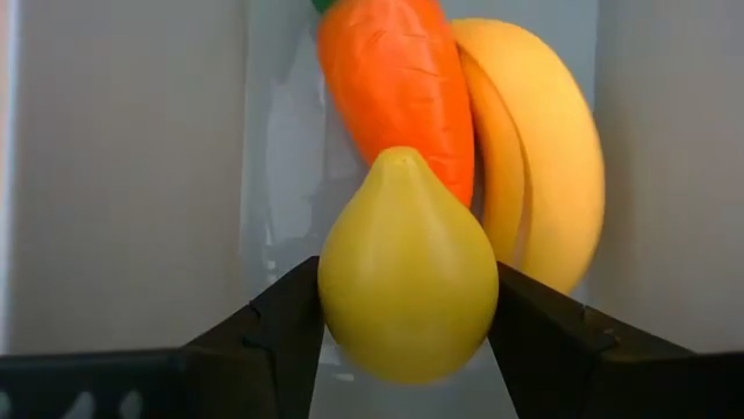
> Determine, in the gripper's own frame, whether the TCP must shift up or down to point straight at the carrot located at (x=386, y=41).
Up.
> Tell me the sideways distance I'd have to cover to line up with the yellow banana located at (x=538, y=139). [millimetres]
Right: 32 millimetres.
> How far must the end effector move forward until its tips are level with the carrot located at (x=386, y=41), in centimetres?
0.7 centimetres.
